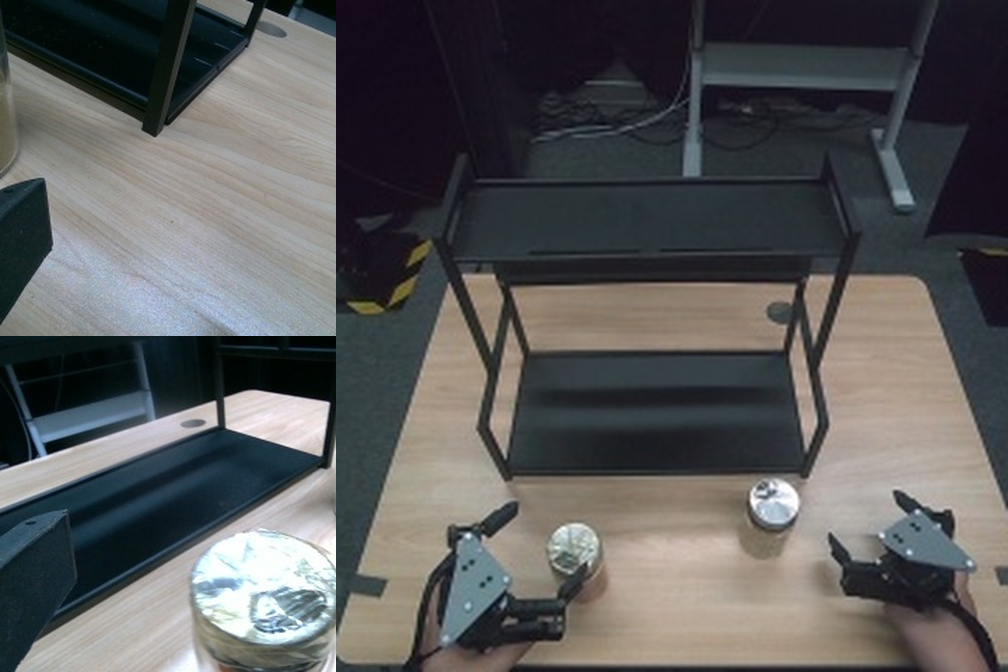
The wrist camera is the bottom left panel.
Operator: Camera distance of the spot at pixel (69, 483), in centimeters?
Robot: about 33.9 cm
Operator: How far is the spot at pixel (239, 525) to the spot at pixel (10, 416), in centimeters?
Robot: about 155.4 cm
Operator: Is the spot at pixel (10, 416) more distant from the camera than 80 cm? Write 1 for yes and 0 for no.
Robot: 1
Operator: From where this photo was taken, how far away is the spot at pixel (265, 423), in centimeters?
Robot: about 44.3 cm
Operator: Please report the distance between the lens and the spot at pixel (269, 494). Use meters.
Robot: about 0.280 m
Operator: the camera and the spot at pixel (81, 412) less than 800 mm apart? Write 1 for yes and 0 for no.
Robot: 0
